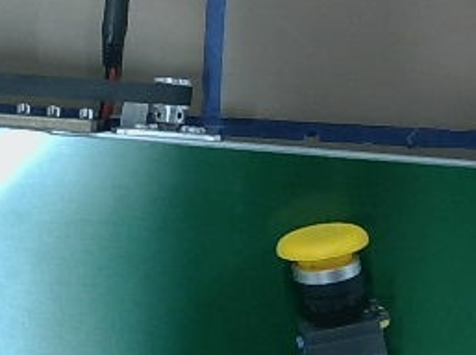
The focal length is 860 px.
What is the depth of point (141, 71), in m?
0.45
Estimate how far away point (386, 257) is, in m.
0.38
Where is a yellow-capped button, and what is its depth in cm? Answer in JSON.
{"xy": [321, 246], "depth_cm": 36.5}
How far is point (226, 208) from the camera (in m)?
0.38
